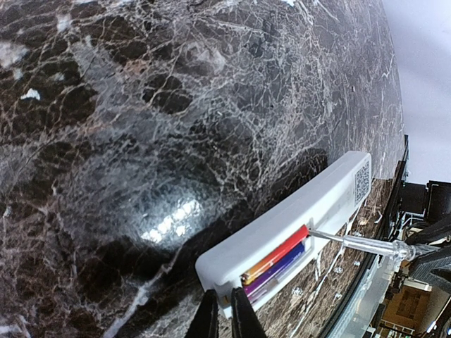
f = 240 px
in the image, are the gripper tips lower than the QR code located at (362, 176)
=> yes
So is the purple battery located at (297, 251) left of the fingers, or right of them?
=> right
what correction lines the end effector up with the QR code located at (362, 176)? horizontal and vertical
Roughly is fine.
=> right by 98 millimeters / up by 21 millimeters
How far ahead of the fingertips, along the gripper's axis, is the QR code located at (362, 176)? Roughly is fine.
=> 74 millimeters
